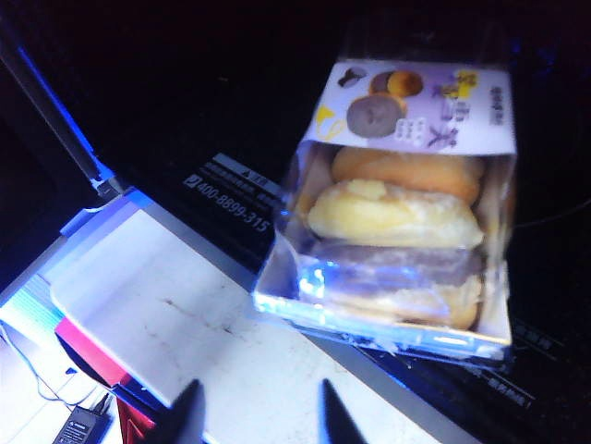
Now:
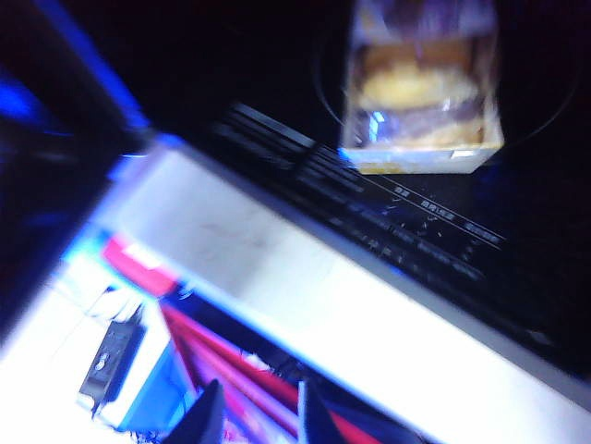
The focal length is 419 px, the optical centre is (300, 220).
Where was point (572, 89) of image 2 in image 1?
out of view
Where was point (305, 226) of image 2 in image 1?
hidden
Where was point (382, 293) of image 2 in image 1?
[384, 414]
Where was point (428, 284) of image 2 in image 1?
[452, 409]
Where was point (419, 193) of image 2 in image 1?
hidden
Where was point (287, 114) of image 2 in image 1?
[273, 167]
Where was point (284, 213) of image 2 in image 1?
hidden
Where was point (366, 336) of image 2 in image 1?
out of view
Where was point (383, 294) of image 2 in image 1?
[385, 415]
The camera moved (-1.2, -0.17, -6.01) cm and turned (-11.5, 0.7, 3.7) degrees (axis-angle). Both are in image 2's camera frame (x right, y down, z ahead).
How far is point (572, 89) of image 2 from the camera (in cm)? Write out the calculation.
Same point in image 1: out of view, so can't triangulate
Depth by eye ~ 24.4 cm
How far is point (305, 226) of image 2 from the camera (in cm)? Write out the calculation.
Same point in image 1: hidden, so can't triangulate
Depth by eye ~ 25.5 cm
